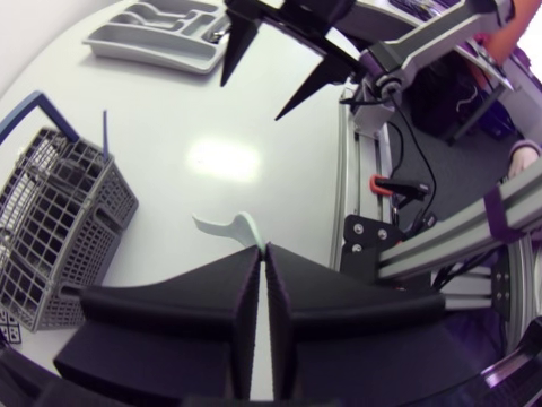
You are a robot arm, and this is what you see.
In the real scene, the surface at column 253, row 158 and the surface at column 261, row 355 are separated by 29 centimeters, point to point.
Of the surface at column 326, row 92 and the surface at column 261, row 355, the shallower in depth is the surface at column 261, row 355.
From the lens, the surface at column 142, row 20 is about 48 centimeters away.
